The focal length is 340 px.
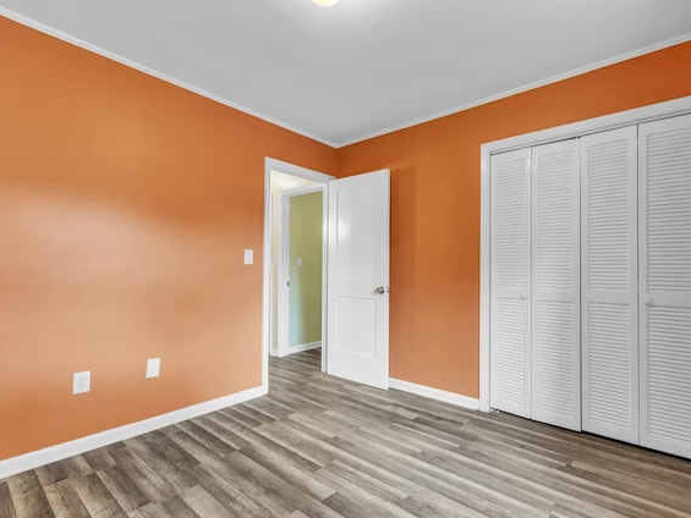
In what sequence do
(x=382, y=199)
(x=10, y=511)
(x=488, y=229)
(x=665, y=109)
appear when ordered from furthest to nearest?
(x=382, y=199), (x=488, y=229), (x=665, y=109), (x=10, y=511)

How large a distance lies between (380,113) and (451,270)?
5.04ft

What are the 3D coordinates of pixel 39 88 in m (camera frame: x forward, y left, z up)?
(2.07, 1.76, 0.99)

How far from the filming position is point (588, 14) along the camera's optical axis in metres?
1.80

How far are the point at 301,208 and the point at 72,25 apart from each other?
2.87m

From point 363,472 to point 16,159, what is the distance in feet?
8.58

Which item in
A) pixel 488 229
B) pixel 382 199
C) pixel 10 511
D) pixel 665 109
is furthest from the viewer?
pixel 382 199

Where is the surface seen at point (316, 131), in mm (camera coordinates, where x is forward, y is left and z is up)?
(3516, 290, 1303)

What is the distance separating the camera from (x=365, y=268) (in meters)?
3.41

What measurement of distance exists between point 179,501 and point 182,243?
1.64m

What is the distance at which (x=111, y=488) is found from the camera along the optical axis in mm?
1841

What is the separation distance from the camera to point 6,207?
1.97 meters

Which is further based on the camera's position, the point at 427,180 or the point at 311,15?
the point at 427,180

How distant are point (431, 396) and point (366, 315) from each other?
0.94 m

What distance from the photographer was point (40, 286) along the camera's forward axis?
81.0 inches

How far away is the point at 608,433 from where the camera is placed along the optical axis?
2.19 m

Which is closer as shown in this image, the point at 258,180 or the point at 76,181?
the point at 76,181

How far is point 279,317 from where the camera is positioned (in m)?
4.37

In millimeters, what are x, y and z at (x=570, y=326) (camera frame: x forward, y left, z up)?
(2336, -1583, -476)

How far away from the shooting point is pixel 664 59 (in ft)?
6.60

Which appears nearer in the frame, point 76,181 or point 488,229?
point 76,181

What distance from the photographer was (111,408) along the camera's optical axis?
2302 mm

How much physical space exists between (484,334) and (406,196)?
4.68 feet
